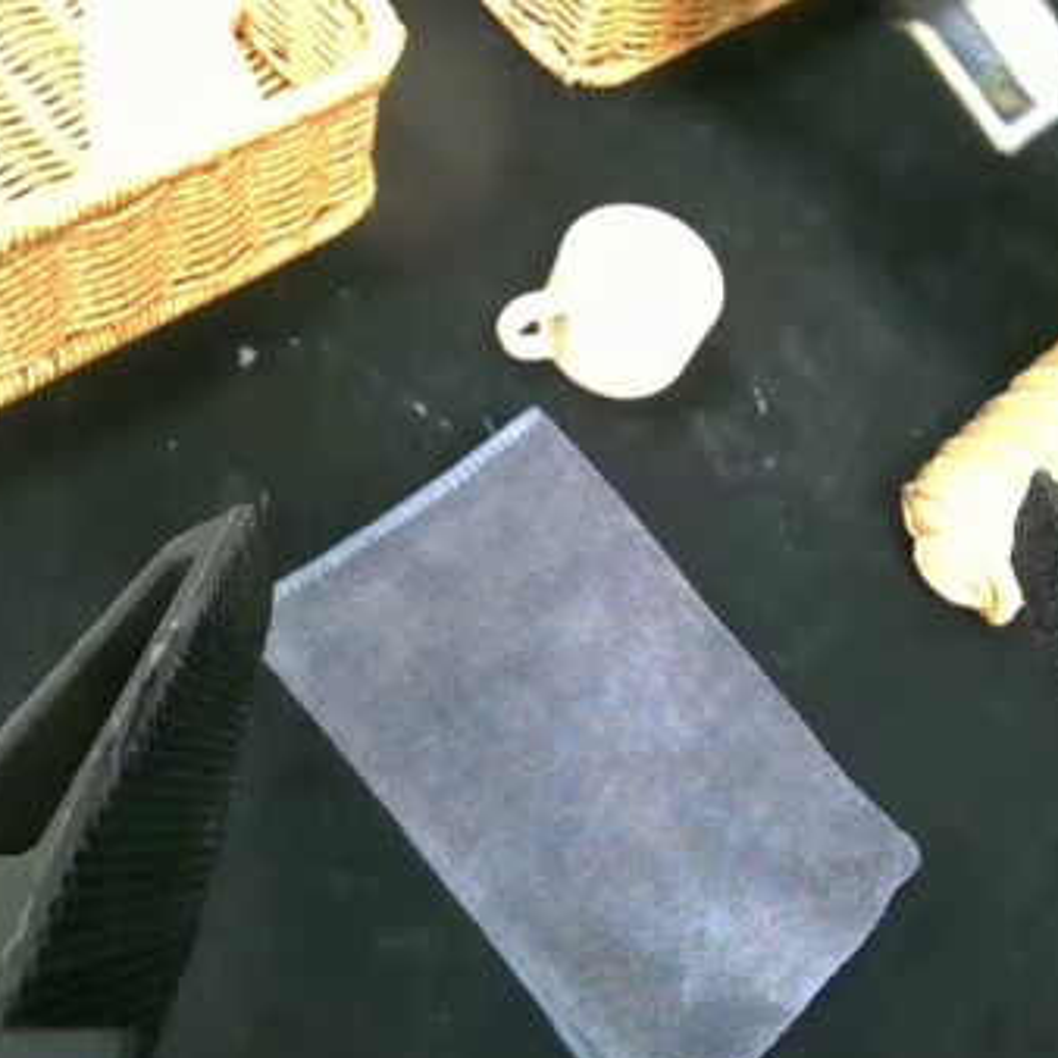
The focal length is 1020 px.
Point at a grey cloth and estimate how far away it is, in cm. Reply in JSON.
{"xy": [630, 812], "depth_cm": 27.9}
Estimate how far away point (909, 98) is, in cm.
45.2
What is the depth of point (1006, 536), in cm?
33.2
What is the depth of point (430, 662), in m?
0.284
